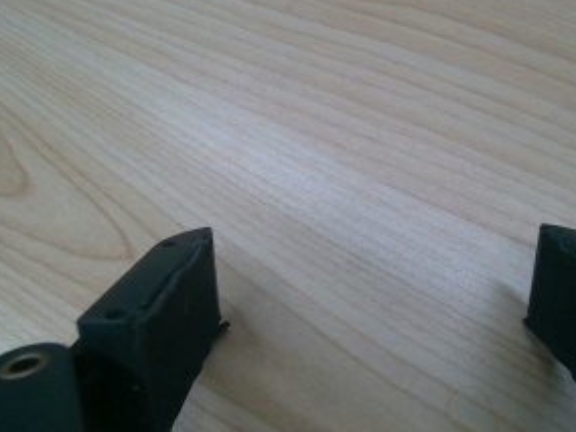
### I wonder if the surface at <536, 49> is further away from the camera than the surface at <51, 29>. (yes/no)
No.

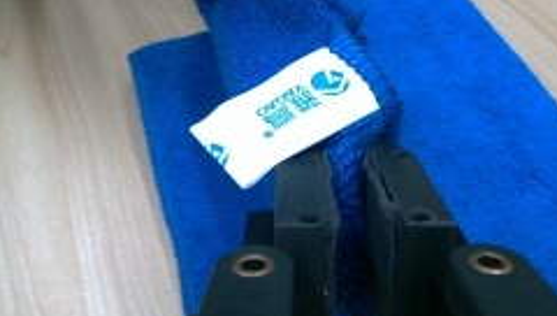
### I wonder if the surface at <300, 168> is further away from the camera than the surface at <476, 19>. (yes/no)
No.

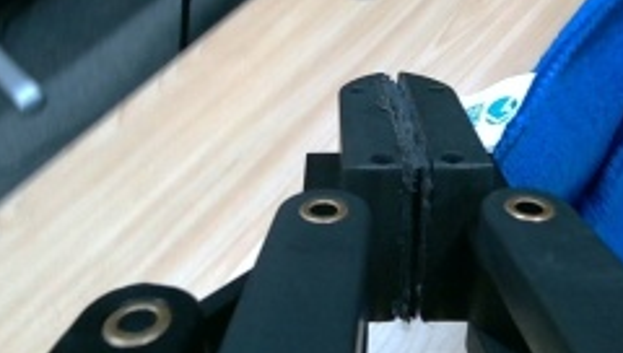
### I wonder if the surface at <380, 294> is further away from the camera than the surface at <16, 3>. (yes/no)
No.

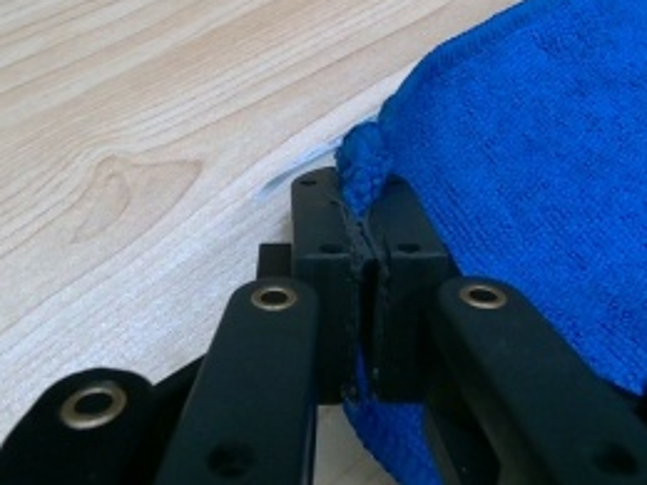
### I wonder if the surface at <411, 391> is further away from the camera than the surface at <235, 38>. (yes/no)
No.

